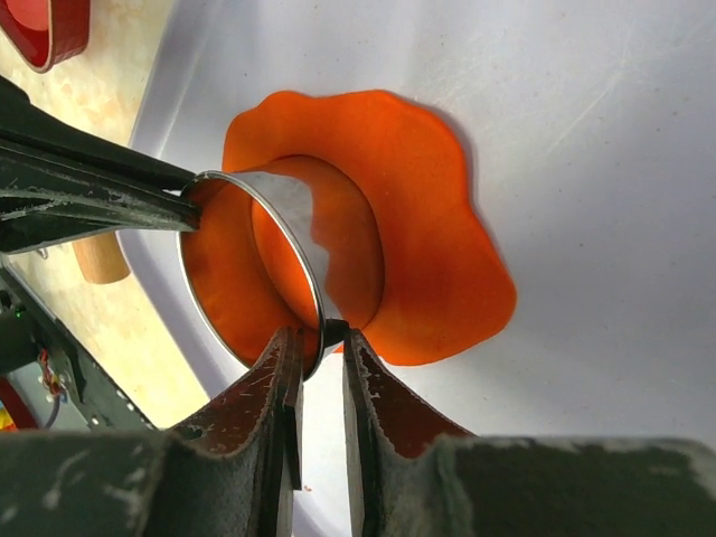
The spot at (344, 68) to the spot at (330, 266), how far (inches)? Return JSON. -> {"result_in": 2.2}
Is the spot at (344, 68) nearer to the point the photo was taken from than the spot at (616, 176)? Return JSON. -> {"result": false}
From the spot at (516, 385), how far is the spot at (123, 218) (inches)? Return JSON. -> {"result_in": 5.2}
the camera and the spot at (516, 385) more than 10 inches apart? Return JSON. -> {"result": false}
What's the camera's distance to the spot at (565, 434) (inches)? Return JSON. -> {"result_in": 5.2}
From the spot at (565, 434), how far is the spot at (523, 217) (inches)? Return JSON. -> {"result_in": 2.4}
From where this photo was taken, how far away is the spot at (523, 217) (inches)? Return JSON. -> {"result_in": 4.7}
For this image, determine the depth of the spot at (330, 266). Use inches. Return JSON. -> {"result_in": 5.2}
